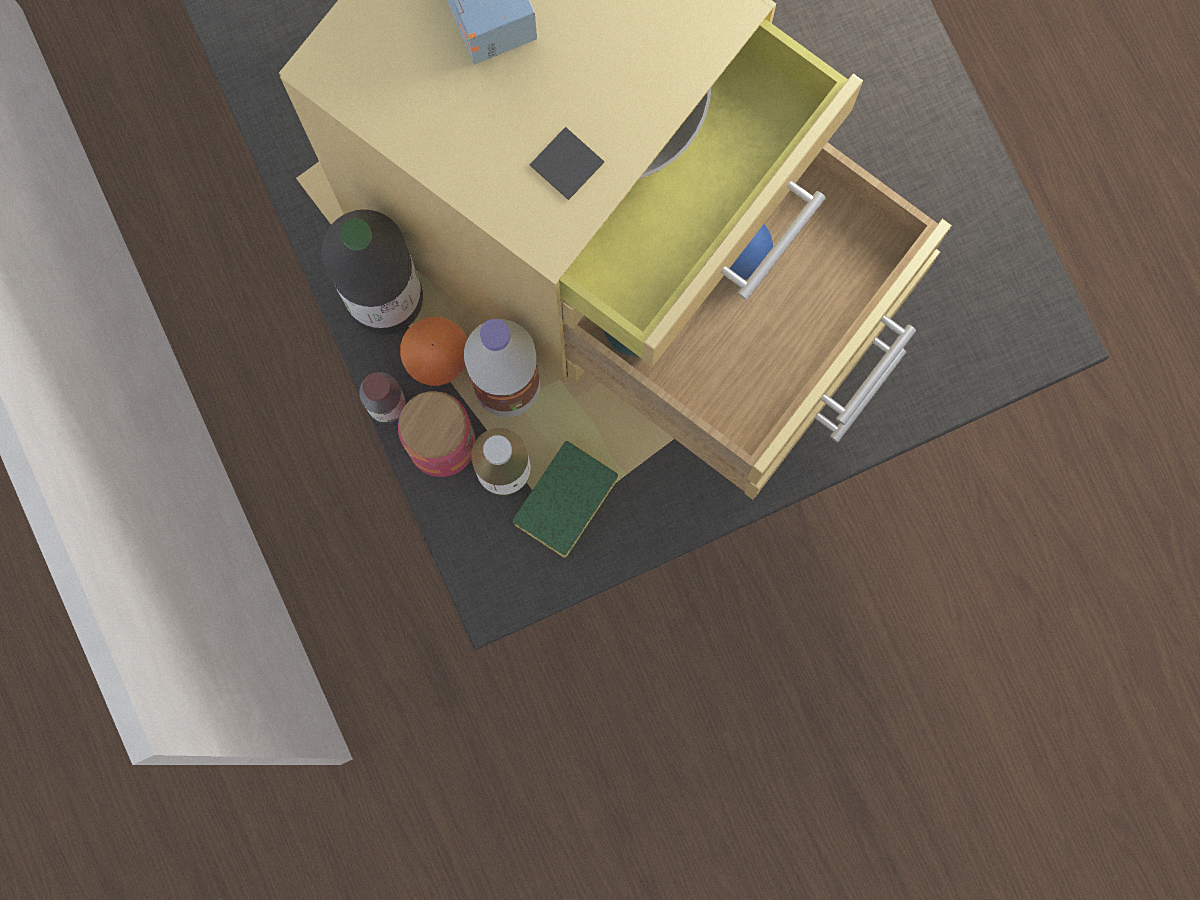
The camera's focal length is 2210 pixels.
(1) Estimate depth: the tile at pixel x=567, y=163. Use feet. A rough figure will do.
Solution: 7 ft
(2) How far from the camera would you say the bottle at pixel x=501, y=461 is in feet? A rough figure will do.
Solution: 8 ft
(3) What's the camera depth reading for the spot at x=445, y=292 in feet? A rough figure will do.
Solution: 8 ft
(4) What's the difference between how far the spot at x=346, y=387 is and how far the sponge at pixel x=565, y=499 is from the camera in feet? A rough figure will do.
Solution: 3 ft
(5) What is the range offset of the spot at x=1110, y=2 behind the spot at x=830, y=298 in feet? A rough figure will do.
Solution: 4 ft
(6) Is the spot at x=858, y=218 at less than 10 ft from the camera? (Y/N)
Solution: Y
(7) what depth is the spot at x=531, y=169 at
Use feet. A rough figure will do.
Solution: 7 ft
